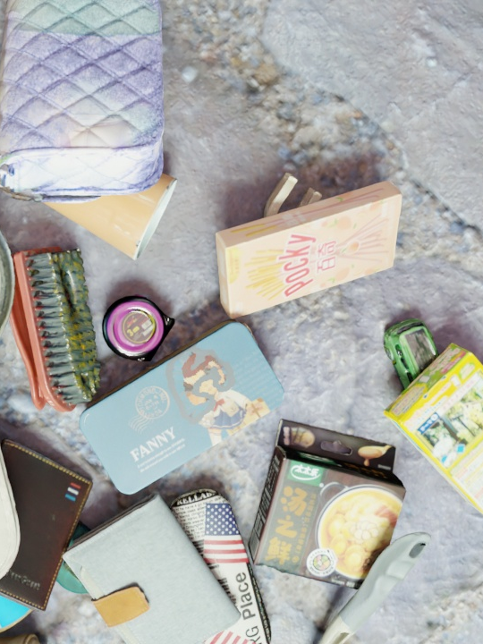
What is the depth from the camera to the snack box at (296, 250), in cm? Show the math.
Edge pixels: (217, 276), (400, 217)
Actual size across the view ≈ 16.3 cm
Size in the image = sqrt((400 - 217)^2 + (276 - 217)^2) = 192 px
Focal length ≈ 820 px
Distance from the camera = focal length * actual size / size in the image = 820 * 16.3 / 192 = 69.6 cm
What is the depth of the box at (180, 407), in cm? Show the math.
Edge pixels: (97, 458), (264, 357)
Actual size across the view ≈ 17.2 cm
Size in the image = sqrt((264 - 97)^2 + (458 - 357)^2) = 195 px
Distance from the camera = focal length * actual size / size in the image = 820 * 17.2 / 195 = 72.3 cm
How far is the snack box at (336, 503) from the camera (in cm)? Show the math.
Edge pixels: (346, 434), (310, 578)
Actual size across the view ≈ 13.4 cm
Size in the image = sqrt((346 - 310)^2 + (578 - 434)^2) = 148 px
Distance from the camera = focal length * actual size / size in the image = 820 * 13.4 / 148 = 74.2 cm
